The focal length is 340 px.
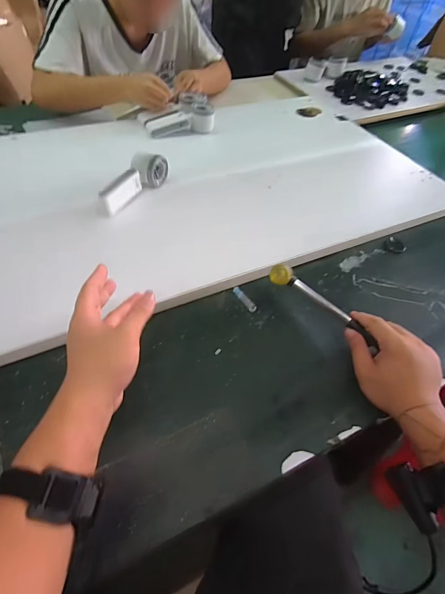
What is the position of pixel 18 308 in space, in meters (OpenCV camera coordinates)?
(-0.339, 0.020, 0.573)

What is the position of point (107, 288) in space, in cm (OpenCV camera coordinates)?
(-14.4, -1.1, 43.0)

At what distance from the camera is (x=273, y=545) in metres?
0.446

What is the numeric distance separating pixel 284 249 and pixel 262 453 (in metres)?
0.436

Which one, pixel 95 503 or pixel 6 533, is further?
pixel 95 503

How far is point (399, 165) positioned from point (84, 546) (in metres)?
0.893

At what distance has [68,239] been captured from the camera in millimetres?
636

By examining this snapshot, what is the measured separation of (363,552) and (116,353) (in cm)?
99.3

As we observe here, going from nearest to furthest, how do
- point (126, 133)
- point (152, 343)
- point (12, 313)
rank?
1. point (152, 343)
2. point (12, 313)
3. point (126, 133)

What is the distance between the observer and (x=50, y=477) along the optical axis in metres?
0.272

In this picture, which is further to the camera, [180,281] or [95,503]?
[180,281]

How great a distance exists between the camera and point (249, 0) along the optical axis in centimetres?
106.2

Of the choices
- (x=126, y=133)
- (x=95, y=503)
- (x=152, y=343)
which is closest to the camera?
(x=95, y=503)

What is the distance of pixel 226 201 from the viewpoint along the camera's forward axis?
724 millimetres

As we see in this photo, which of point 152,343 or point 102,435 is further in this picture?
point 152,343

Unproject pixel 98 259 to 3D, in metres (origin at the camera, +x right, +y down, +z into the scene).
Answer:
(-0.242, -0.073, 0.672)

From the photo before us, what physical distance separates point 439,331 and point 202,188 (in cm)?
50.5

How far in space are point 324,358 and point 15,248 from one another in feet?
1.741

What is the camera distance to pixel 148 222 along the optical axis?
0.710m

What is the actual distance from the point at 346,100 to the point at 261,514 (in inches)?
43.50

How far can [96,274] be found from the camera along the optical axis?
1.303ft

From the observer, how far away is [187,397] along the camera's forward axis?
1.436 feet

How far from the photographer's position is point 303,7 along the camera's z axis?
1.247 metres
